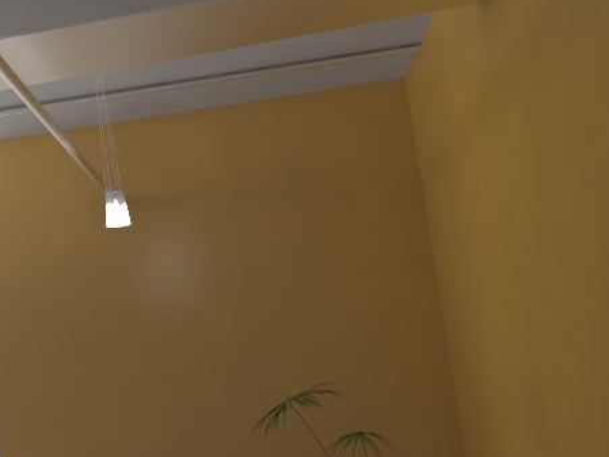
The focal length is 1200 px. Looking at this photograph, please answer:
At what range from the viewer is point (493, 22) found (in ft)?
23.6

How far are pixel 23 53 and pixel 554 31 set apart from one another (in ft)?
9.31

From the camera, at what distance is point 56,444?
34.0 feet

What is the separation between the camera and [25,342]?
10.5 meters

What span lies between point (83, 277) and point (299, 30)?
4125 millimetres

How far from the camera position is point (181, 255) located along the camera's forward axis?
1061 cm

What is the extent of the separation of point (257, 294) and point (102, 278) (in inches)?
54.3

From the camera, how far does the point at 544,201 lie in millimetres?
6568

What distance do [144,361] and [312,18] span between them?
4399mm

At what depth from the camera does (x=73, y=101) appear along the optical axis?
31.5 ft

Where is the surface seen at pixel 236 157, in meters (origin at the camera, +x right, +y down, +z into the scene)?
(-0.61, -0.62, 10.73)

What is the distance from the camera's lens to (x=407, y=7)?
23.8ft

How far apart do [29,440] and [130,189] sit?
7.88 feet

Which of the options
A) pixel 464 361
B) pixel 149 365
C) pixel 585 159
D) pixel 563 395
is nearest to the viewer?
pixel 585 159

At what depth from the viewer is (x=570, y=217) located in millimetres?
6108

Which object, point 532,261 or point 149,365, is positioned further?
point 149,365

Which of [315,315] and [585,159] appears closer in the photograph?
[585,159]

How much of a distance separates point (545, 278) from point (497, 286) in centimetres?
136

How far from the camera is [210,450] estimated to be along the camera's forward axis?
10.4 m

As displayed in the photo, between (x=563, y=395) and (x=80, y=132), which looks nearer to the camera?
(x=563, y=395)

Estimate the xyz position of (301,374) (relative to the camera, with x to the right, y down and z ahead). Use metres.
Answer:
(-0.02, 1.28, 10.51)

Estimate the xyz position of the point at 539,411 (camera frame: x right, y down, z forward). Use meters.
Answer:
(1.41, 1.11, 7.39)

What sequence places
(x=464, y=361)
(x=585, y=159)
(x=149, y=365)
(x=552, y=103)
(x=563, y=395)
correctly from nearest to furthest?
(x=585, y=159) < (x=552, y=103) < (x=563, y=395) < (x=464, y=361) < (x=149, y=365)
